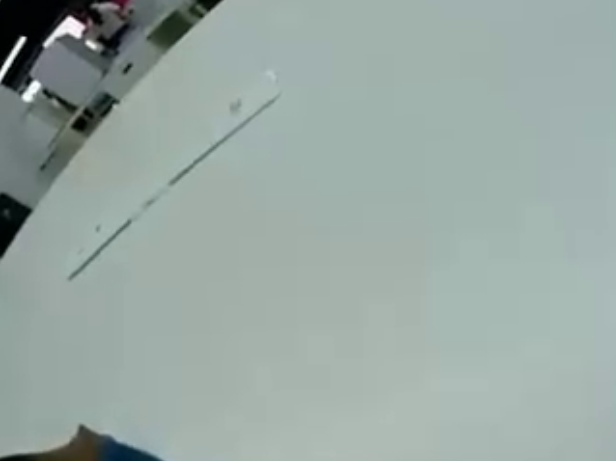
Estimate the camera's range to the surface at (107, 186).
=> Around 48.1 centimeters.
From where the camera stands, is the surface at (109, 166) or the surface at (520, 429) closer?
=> The surface at (520, 429) is nearer the lens.
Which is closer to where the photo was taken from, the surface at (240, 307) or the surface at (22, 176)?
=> the surface at (240, 307)
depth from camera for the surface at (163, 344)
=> 20.7 centimeters from the camera.
